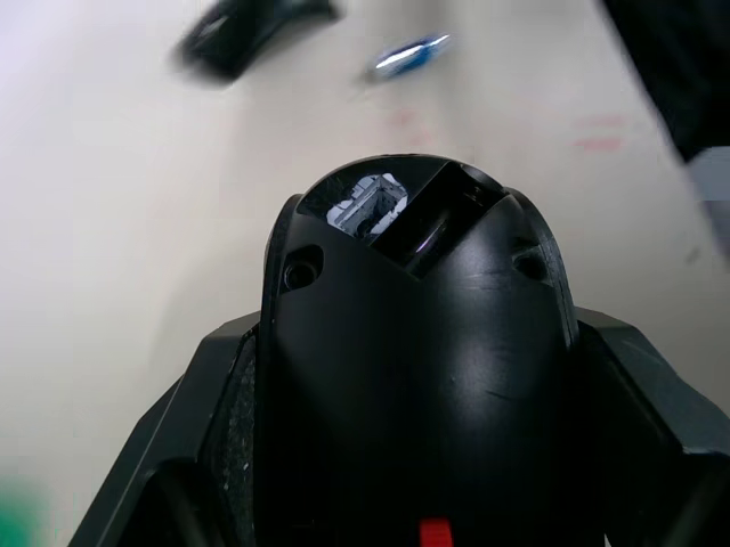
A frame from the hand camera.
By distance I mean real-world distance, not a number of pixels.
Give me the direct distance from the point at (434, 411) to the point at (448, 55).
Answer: 26.6 centimeters
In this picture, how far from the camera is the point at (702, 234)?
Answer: 19.9 centimeters
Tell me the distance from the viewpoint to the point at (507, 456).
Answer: 6.9 centimeters
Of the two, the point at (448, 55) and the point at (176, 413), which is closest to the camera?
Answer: the point at (176, 413)
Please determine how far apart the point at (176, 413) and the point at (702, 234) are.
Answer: 22.7 centimeters
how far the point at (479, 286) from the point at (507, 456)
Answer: 2.8 centimeters
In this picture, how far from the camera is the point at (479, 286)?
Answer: 8.0 centimeters
